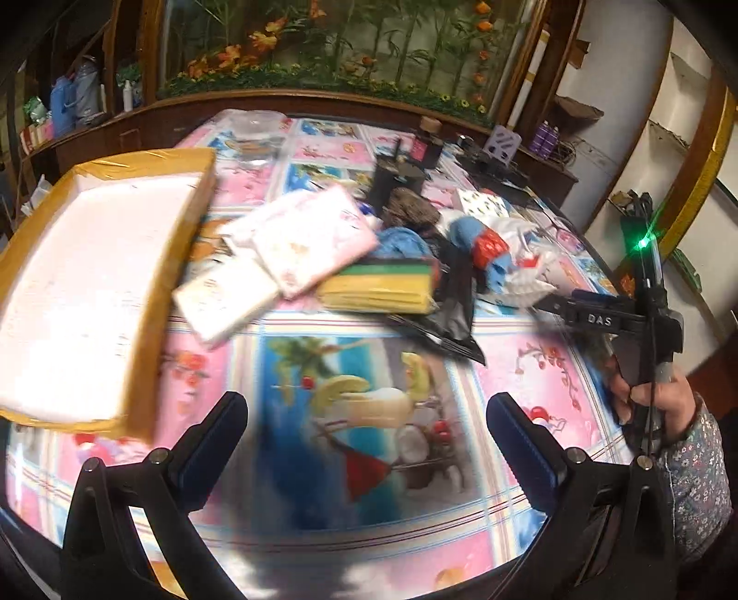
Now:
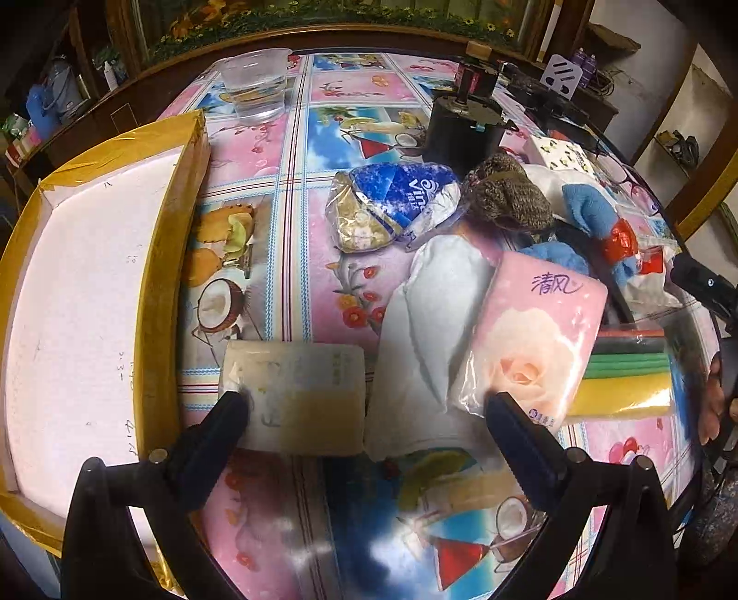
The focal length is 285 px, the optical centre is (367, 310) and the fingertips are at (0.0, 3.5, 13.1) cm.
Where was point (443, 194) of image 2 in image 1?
[365, 223]
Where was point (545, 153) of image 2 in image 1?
[465, 203]
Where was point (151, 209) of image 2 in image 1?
[169, 210]
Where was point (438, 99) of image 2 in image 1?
[376, 162]
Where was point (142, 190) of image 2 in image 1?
[161, 198]
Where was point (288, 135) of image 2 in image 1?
[272, 180]
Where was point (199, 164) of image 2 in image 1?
[208, 189]
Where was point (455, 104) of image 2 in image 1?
[388, 164]
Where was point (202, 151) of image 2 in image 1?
[211, 180]
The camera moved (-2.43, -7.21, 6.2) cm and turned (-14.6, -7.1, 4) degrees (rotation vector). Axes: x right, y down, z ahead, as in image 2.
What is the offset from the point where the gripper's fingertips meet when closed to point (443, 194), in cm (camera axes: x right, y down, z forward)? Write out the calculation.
Same point in image 1: (365, 223)
Lens distortion: too large to triangulate
Estimated depth ≈ 15.9 cm
Right of the camera ≈ 4.7 cm
Down from the camera ≈ -7.1 cm
Offset = (right, down, depth) - fingertips = (4.7, -7.1, 15.9) - (0.0, 3.5, 13.1) = (4.7, -10.6, 2.8) cm
If I closed now, would that point be between the fingertips? no
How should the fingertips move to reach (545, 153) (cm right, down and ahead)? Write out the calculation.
Same point in image 1: (465, 203)
Lens distortion: too large to triangulate
Estimated depth ≈ 19.9 cm
Right of the camera ≈ 16.8 cm
Down from the camera ≈ -14.8 cm
Offset = (right, down, depth) - fingertips = (16.8, -14.8, 19.9) - (0.0, 3.5, 13.1) = (16.8, -18.3, 6.8) cm
If I closed now, would that point be between the fingertips? no
